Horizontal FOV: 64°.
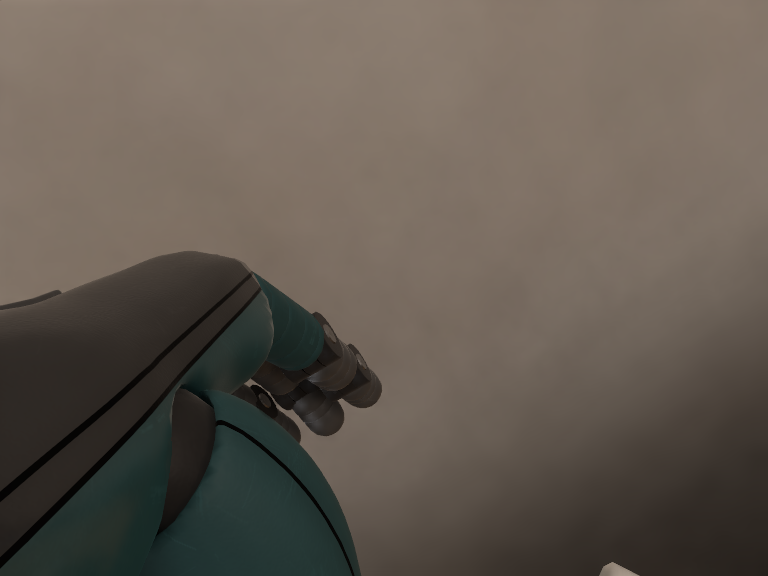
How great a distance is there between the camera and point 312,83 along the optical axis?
362 millimetres

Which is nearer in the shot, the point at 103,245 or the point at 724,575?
the point at 103,245

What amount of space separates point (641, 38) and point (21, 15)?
36.3 cm

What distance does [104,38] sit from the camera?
1.047 feet

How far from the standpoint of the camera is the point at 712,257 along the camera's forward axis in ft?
1.80

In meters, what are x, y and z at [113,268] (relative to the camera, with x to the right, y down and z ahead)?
(-0.173, -0.012, 0.394)

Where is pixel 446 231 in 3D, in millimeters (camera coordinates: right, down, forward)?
(46, -41, 450)

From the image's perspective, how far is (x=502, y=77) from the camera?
39.3cm

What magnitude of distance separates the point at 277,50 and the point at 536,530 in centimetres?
63.1

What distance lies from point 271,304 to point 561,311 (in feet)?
1.40

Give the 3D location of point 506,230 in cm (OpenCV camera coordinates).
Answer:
(9.2, -4.3, 46.5)

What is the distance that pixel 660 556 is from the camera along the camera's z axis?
88.8 centimetres

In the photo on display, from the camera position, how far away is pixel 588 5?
38.1 cm

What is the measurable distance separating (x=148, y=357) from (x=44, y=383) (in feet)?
0.06

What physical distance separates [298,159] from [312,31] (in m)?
0.08

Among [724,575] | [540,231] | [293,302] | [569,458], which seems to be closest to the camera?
[293,302]

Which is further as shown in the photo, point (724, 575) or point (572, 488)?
point (724, 575)

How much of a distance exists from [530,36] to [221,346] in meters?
0.34

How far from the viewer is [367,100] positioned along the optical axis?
37.7 cm

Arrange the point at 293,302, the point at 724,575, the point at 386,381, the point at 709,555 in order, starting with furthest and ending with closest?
the point at 724,575
the point at 709,555
the point at 386,381
the point at 293,302

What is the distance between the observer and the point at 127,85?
1.099 ft

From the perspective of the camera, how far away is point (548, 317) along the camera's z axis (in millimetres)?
533

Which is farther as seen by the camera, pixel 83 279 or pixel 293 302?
pixel 83 279
